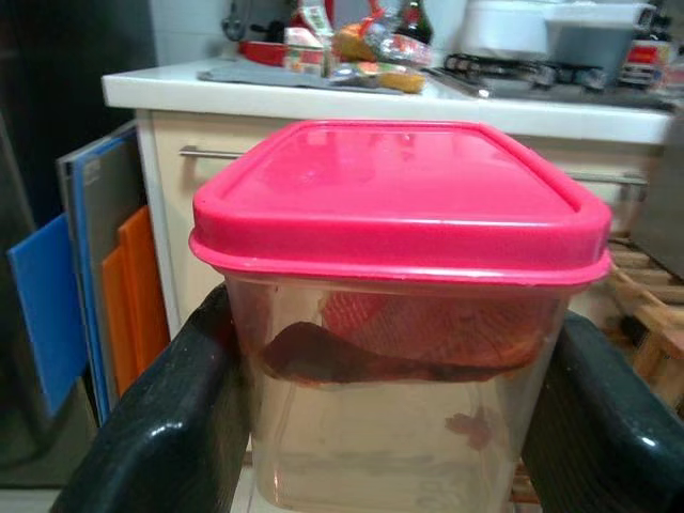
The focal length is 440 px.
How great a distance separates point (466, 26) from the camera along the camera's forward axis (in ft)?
2.972

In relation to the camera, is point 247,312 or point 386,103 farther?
point 386,103

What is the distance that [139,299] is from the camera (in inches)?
25.76

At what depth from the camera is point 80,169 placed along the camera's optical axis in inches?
19.86

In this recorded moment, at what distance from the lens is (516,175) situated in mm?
82

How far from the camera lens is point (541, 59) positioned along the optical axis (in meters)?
0.889

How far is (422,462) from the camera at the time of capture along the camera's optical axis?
0.087 meters

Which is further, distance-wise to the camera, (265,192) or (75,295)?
(75,295)

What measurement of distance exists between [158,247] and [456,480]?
25.64 inches

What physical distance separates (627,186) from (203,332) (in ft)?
2.461

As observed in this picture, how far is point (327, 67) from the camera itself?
653 millimetres

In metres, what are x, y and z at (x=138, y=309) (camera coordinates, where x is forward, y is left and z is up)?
(0.655, 0.319, -0.081)

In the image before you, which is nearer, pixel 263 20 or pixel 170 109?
pixel 170 109

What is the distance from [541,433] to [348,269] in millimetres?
47

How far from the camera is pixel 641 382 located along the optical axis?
61 millimetres

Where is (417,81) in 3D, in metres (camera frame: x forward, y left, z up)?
(0.589, -0.096, 0.239)

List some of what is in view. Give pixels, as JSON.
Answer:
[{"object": "clear plastic container", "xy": [399, 320]}]

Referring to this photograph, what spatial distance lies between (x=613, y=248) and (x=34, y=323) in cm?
77.8
